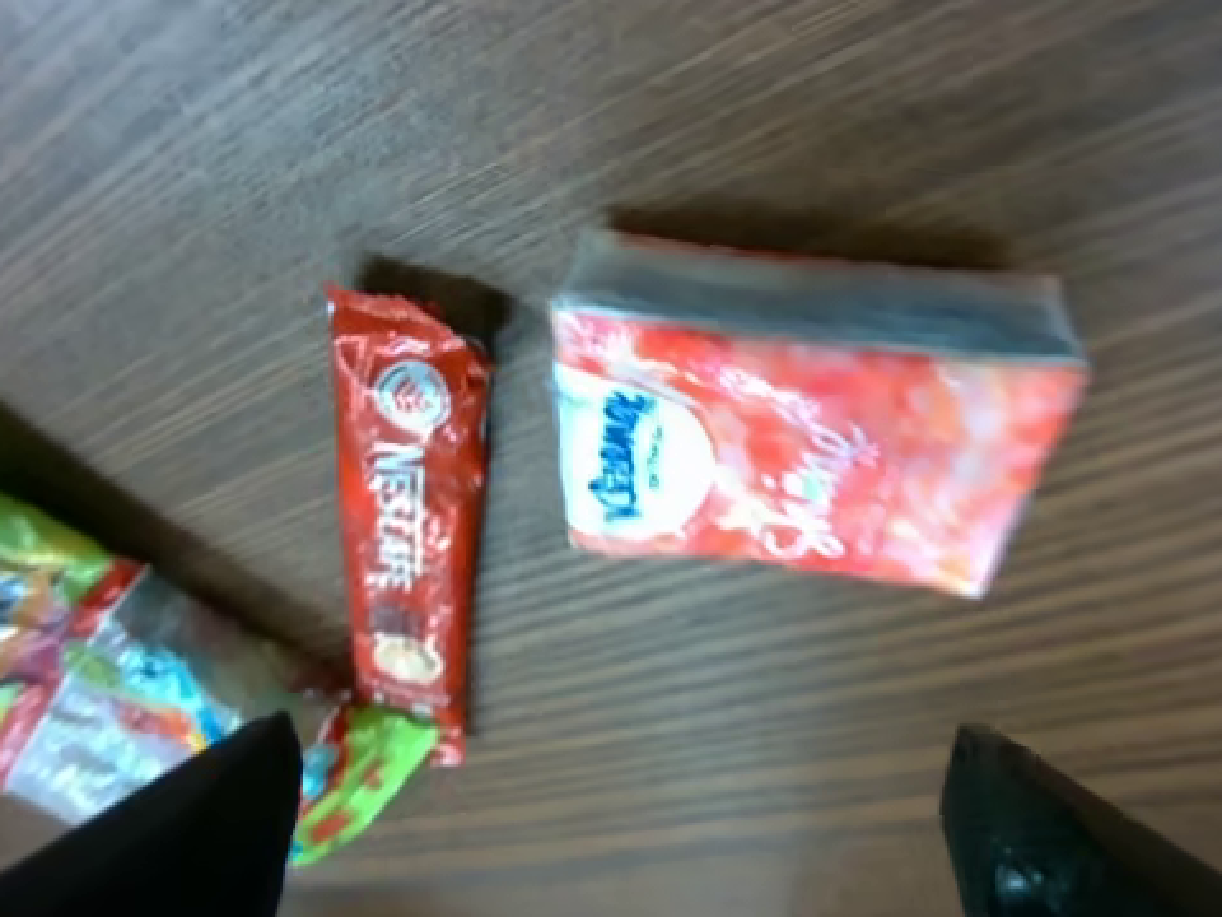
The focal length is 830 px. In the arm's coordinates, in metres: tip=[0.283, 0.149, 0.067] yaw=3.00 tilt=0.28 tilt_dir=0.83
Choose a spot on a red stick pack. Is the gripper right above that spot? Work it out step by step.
Red stick pack: at (411, 370)
Going straight down, the gripper lands at: (672, 481)
Offset right in the image ≈ -0.051 m
Offset up in the image ≈ 0.005 m
Image right, in the arm's axes = (cos(yaw), sin(yaw)) = (cos(3.00), sin(3.00)) = (-0.990, 0.141)
Image up, in the arm's axes = (-sin(yaw), cos(yaw)) = (-0.141, -0.990)
Move = offset right × image right + offset up × image up = -0.051 × (-0.990, 0.141) + 0.005 × (-0.141, -0.990) = (0.050, -0.012) m
Goal = tip + move = (0.283, 0.149) + (0.050, -0.012) = (0.333, 0.137) m
Distance to move = √(0.050² + (-0.012)²) = 0.051 m
Lined up (within 0.02 m)? 0.051 ≥ 0.02, so no
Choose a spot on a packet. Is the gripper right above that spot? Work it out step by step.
Packet: at (813, 406)
Going straight down, the gripper lands at: (672, 481)
Offset right in the image ≈ 0.020 m
Offset up in the image ≈ 0.017 m
Image right, in the arm's axes = (cos(yaw), sin(yaw)) = (cos(3.00), sin(3.00)) = (-0.990, 0.141)
Image up, in the arm's axes = (-sin(yaw), cos(yaw)) = (-0.141, -0.990)
Move = offset right × image right + offset up × image up = 0.020 × (-0.990, 0.141) + 0.017 × (-0.141, -0.990) = (-0.022, -0.014) m
Goal = tip + move = (0.283, 0.149) + (-0.022, -0.014) = (0.261, 0.135) m
Distance to move = √((-0.022)² + (-0.014)²) = 0.026 m
Lined up (within 0.02 m)? 0.026 ≥ 0.02, so no
